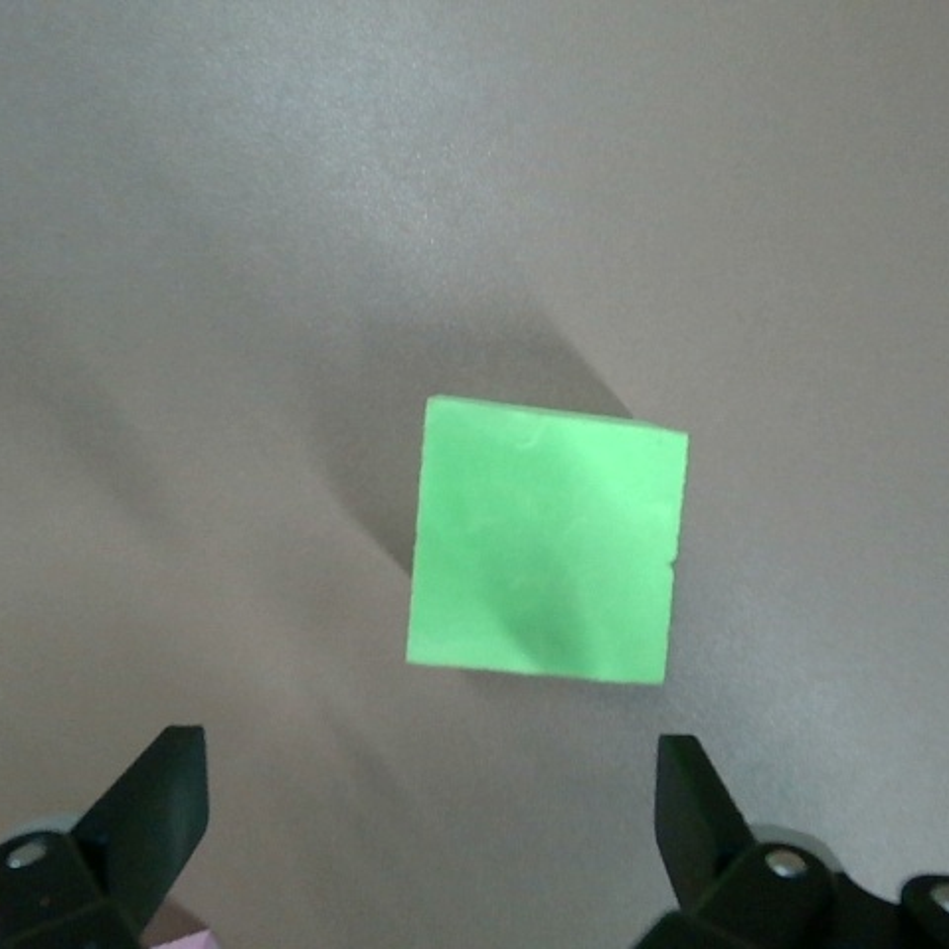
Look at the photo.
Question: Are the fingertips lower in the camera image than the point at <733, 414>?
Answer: yes

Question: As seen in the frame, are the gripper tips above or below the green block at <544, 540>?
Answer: below

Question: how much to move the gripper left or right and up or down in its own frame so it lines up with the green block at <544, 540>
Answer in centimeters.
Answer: right 2.5 cm; up 4.8 cm

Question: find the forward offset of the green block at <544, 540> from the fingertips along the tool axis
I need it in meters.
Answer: about 0.014 m

